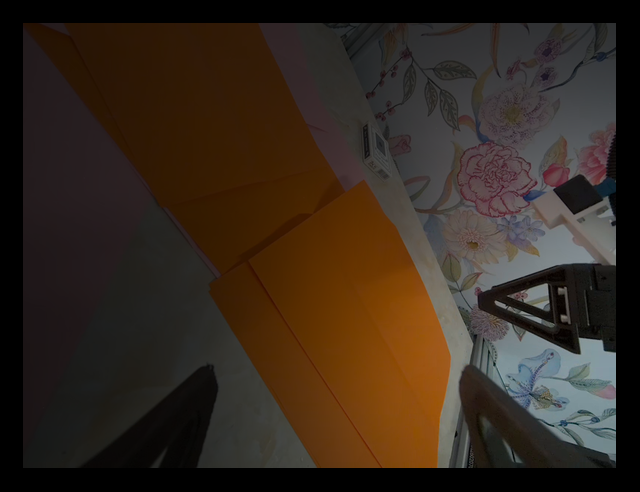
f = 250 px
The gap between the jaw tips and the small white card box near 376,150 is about 408mm.
